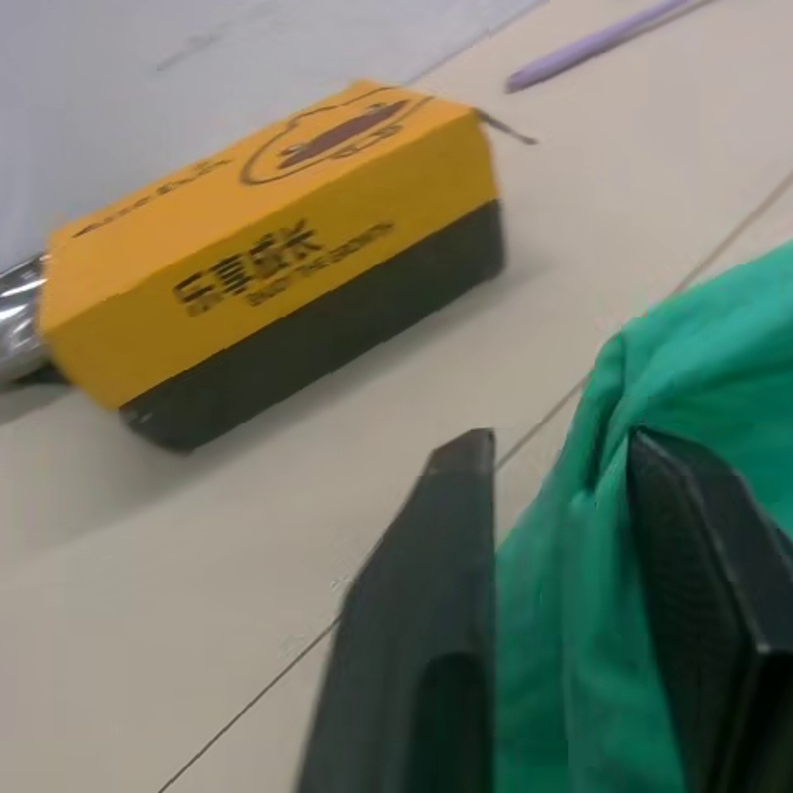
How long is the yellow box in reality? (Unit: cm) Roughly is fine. 20 cm
